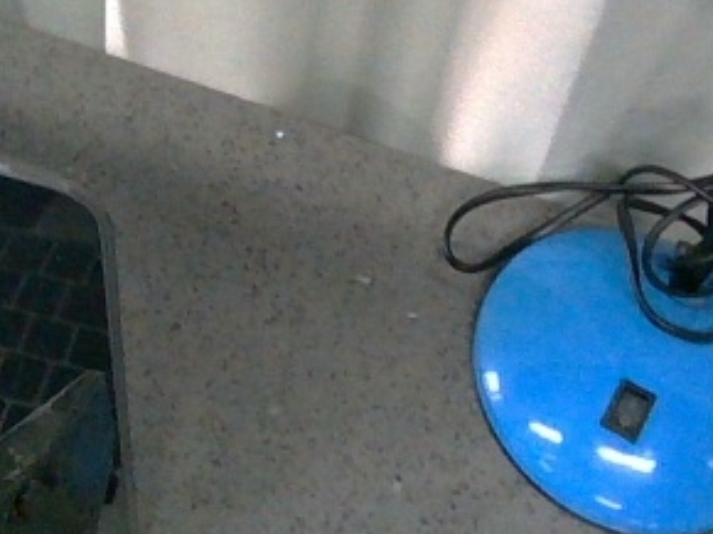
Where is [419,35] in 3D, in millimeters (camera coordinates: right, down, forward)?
(30, -110, 459)

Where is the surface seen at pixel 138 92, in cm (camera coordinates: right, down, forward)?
(-10.1, -8.2, 45.7)

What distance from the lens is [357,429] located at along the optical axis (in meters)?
0.388

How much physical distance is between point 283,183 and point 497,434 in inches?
5.76

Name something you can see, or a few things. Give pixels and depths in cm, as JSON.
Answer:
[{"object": "blue dome", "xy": [630, 412], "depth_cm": 37.4}]

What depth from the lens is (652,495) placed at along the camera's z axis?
1.223 ft

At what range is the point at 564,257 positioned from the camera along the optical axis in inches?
16.60

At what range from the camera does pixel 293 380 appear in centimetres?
39.5

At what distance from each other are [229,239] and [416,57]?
0.131m

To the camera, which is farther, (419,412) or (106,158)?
(106,158)

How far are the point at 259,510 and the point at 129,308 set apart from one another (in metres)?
0.097

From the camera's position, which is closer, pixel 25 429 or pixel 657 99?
pixel 25 429

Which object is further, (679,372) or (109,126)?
(109,126)

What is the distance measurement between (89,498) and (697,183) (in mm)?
337

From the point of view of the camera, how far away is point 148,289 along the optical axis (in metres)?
0.406

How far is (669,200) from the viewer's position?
16.91 inches

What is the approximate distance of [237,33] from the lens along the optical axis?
43.0 cm

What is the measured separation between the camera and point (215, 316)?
0.404 m
